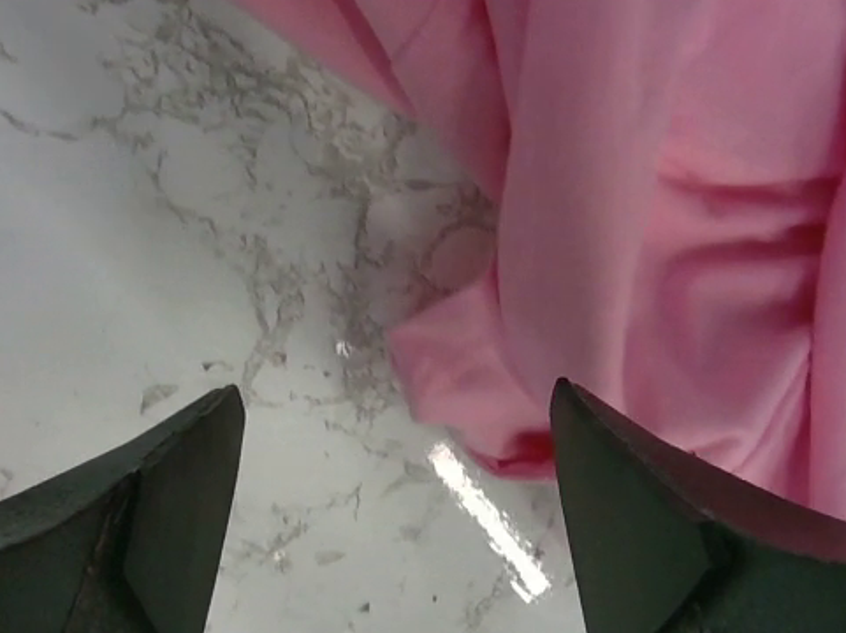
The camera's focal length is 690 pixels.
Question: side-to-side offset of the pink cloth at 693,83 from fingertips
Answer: 76 millimetres right

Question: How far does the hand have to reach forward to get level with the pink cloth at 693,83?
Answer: roughly 74 millimetres

